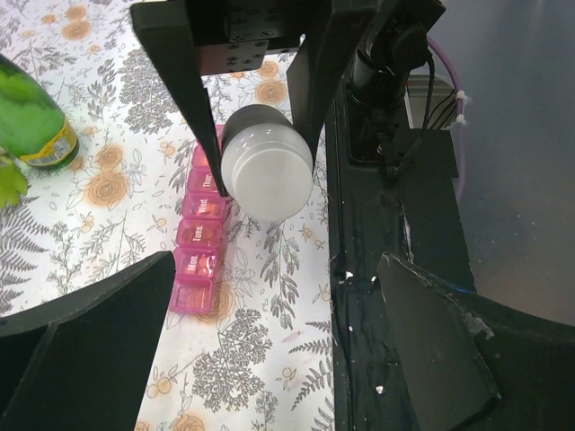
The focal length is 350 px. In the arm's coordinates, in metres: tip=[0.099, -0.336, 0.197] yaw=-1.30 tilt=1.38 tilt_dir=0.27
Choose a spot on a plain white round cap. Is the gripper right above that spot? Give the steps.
Plain white round cap: pixel (266, 161)
Spot straight below the gripper: (282, 338)
Offset right in the image ≈ -0.005 m
Offset up in the image ≈ 0.047 m
Image right, in the arm's axes = (cos(yaw), sin(yaw)) = (cos(-1.30), sin(-1.30)) = (0.267, -0.964)
Image up, in the arm's axes = (-sin(yaw), cos(yaw)) = (0.964, 0.267)
Move = offset right * image right + offset up * image up = -0.005 * (0.267, -0.964) + 0.047 * (0.964, 0.267) = (0.044, 0.017) m
Target = tip + move = (0.099, -0.336) + (0.044, 0.017) = (0.143, -0.319) m
Length of the move = sqrt(0.044^2 + 0.017^2) = 0.047 m
Lined up (within 0.02 m)? 0.047 >= 0.02, so no
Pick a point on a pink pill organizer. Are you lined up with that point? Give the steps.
Pink pill organizer: pixel (199, 253)
Spot straight below the gripper: (282, 338)
Offset right in the image ≈ -0.073 m
Offset up in the image ≈ 0.068 m
Image right, in the arm's axes = (cos(yaw), sin(yaw)) = (cos(-1.30), sin(-1.30)) = (0.267, -0.964)
Image up, in the arm's axes = (-sin(yaw), cos(yaw)) = (0.964, 0.267)
Move = offset right * image right + offset up * image up = -0.073 * (0.267, -0.964) + 0.068 * (0.964, 0.267) = (0.046, 0.089) m
Target = tip + move = (0.099, -0.336) + (0.046, 0.089) = (0.145, -0.247) m
Length of the move = sqrt(0.046^2 + 0.089^2) = 0.100 m
Lined up (within 0.02 m)? 0.100 >= 0.02, so no
